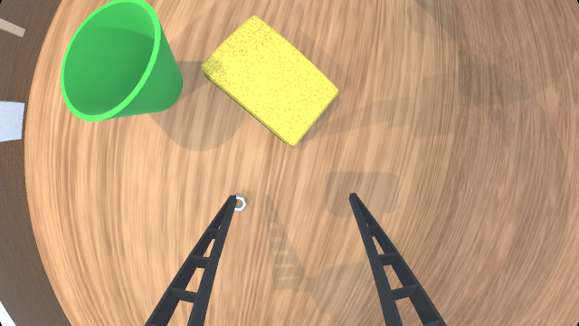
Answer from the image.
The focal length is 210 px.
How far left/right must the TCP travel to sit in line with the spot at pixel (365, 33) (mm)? Approximately 81 mm right.
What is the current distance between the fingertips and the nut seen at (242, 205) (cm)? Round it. I'd put it at 7 cm.
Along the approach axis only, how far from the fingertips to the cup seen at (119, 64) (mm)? About 25 mm, forward only.
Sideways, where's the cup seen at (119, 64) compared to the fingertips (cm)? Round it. Best guess: 13 cm left.
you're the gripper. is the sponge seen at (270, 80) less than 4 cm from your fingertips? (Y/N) N.
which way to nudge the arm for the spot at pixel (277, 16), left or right Pretty sure it's left.
